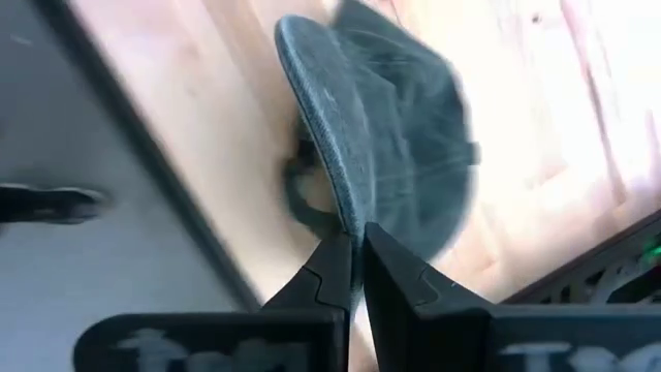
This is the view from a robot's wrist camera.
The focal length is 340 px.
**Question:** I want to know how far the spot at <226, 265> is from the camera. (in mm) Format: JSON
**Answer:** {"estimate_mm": 247}

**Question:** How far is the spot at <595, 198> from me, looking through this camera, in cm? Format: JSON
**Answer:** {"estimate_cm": 28.7}

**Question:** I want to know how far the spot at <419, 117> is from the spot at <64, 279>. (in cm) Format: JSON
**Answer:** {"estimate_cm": 27.4}

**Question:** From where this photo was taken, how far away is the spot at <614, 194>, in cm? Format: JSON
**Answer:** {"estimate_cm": 28.9}

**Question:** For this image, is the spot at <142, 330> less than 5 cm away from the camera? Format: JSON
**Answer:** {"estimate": true}

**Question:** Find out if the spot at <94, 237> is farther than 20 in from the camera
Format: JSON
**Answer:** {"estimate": false}

